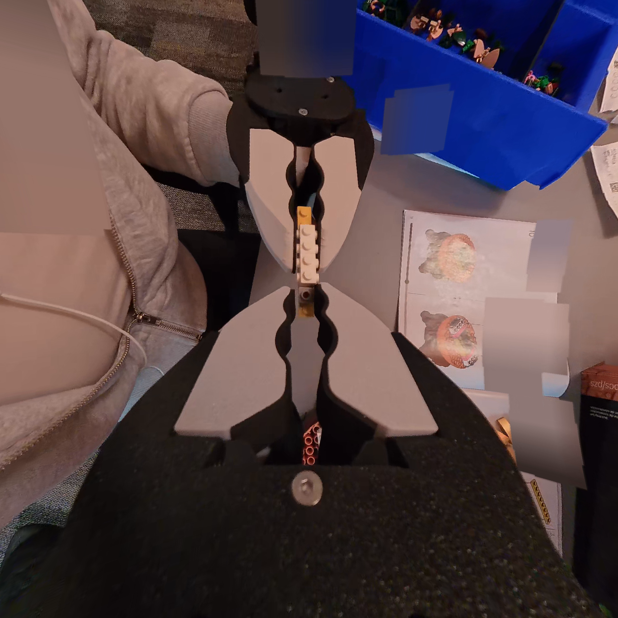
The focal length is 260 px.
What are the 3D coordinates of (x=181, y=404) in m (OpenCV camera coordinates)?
(-0.034, 0.025, 0.069)

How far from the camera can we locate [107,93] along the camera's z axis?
24.9 centimetres

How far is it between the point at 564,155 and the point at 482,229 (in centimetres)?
8.6

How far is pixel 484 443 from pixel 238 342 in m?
0.074

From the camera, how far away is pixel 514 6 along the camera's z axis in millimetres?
295

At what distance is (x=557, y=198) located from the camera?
304 mm

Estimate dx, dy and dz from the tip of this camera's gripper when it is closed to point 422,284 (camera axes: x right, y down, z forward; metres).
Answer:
(0.129, -0.018, 0.149)

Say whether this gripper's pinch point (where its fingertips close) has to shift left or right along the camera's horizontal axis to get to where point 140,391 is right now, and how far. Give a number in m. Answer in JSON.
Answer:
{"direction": "left", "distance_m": 0.186}

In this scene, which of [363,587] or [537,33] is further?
[537,33]

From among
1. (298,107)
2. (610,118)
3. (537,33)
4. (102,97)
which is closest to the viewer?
(298,107)

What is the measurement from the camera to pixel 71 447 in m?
0.210

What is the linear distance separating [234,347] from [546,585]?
3.31 inches

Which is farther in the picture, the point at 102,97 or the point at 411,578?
the point at 102,97

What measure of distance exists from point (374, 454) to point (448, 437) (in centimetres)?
1.9

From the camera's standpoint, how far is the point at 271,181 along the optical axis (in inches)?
5.69

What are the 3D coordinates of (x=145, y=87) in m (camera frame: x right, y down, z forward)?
(-0.153, -0.208, 0.243)

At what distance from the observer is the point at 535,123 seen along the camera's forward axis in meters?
0.217

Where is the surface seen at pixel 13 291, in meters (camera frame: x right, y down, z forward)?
(-0.184, -0.011, 0.162)

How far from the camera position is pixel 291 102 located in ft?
0.537

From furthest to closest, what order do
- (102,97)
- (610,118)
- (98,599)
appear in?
1. (610,118)
2. (102,97)
3. (98,599)

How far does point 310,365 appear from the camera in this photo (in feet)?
0.924

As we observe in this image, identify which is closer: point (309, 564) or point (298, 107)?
point (309, 564)

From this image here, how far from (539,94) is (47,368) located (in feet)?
1.355

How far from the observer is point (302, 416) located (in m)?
0.276

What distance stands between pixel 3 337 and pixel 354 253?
0.288 metres

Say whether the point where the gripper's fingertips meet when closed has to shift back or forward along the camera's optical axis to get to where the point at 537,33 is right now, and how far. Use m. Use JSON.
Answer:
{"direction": "forward", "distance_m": 0.135}

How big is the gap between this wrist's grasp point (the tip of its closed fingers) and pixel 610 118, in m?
0.462
